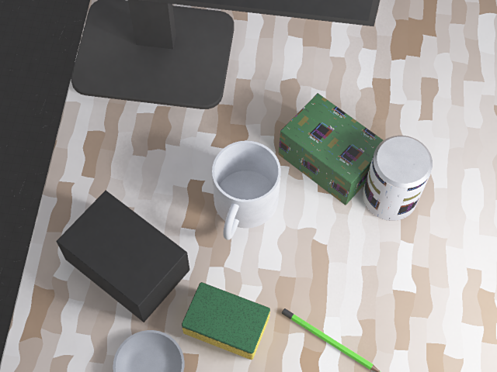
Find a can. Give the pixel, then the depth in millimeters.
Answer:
[397, 177], 1056 millimeters

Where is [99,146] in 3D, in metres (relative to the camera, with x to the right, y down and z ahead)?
(-0.207, -0.055, 1.196)

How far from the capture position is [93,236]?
3.498 ft

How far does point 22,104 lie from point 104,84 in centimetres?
80.0

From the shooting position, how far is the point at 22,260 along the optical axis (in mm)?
1800

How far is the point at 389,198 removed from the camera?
108.8 centimetres

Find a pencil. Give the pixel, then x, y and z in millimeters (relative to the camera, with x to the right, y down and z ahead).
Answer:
[329, 340], at (101, 193, 1071)

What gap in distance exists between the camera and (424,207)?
1.160 meters

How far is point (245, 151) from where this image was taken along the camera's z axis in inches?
44.37

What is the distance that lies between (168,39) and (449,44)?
0.414 m

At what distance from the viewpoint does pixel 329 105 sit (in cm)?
115.0

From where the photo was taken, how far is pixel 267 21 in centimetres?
129.2

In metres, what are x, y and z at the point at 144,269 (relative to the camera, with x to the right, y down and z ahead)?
(-0.126, 0.102, 1.048)

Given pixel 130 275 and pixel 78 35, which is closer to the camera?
pixel 130 275

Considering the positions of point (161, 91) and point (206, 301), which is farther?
point (161, 91)

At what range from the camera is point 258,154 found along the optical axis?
44.42 inches

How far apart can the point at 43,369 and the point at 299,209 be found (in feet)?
1.274

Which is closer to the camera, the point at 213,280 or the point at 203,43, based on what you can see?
the point at 213,280

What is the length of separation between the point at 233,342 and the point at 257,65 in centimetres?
42.6
